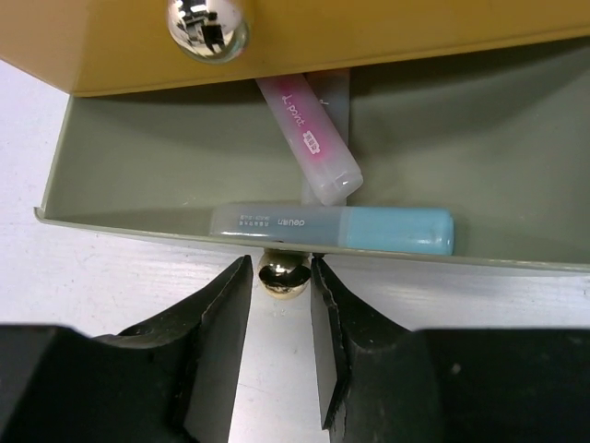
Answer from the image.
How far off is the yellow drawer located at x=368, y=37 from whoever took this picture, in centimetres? Roughly 10.0 cm
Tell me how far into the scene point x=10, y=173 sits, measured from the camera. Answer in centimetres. Roughly 33.3 cm
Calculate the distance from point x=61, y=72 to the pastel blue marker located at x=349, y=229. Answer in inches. Roughly 5.3 in
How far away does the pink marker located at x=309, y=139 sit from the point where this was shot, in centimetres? Roughly 16.7 cm
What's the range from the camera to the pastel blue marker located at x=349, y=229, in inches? Roughly 6.2 in
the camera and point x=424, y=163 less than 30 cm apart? Yes
